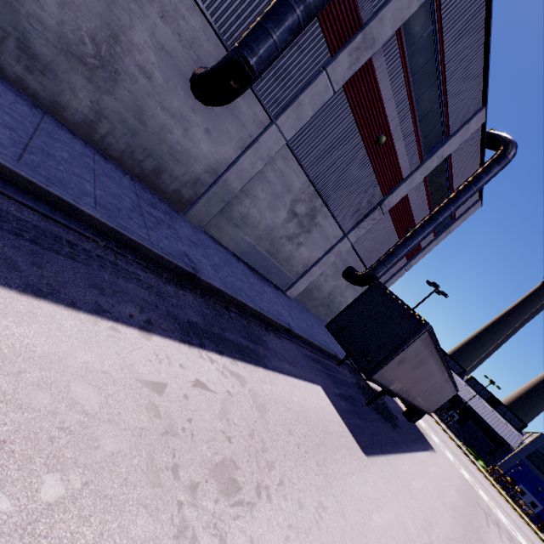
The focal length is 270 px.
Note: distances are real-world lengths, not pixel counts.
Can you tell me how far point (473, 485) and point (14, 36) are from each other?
32.4 m

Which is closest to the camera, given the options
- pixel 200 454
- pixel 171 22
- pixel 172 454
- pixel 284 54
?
pixel 172 454

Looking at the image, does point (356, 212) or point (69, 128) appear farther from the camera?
point (356, 212)

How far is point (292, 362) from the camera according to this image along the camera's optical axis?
8.61 m

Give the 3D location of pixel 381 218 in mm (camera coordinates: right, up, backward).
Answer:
(6689, 3305, -16656)

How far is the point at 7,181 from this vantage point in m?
4.14

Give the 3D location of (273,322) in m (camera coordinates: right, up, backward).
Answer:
(0.05, -1.81, -9.73)

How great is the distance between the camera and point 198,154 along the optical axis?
9.69m

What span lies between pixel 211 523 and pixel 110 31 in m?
10.3

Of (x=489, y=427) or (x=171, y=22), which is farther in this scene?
(x=489, y=427)

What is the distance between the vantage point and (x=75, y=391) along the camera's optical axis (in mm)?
2680

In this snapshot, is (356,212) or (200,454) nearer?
(200,454)

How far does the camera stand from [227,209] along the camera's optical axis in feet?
37.8

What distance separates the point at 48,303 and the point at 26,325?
1.48ft

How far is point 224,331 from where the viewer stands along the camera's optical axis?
641cm

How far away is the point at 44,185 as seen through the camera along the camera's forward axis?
4445 millimetres

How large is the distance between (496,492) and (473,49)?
43.0 metres

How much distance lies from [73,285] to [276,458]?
13.2ft

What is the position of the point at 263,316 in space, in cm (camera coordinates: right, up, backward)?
(-28, -152, -927)

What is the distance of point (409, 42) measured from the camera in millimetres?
10922

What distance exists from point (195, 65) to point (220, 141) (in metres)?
2.26

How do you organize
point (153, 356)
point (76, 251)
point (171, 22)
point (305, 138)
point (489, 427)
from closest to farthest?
point (153, 356), point (76, 251), point (171, 22), point (305, 138), point (489, 427)

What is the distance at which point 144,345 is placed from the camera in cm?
393
